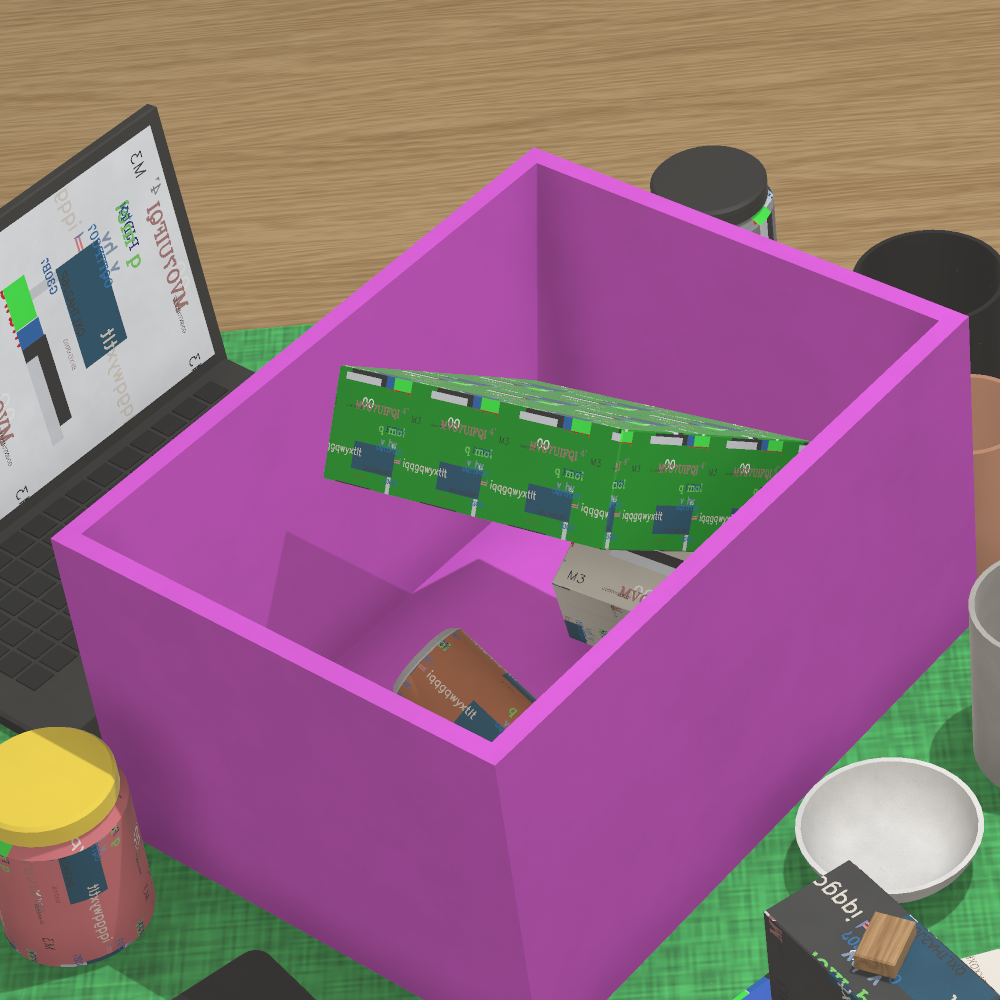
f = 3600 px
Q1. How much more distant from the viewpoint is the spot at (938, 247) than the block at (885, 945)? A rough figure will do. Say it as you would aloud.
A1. forty-six centimetres

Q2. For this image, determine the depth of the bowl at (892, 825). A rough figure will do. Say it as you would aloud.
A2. one hundred ninety-four centimetres

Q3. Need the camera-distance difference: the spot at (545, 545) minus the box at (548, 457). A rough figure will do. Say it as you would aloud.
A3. thirty-two centimetres

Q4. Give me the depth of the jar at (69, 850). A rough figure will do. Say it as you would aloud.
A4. one hundred eighty-eight centimetres

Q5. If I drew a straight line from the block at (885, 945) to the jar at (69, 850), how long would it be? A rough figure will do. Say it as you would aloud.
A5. forty-four centimetres

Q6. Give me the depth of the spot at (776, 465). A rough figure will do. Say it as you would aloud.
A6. one hundred ninety centimetres

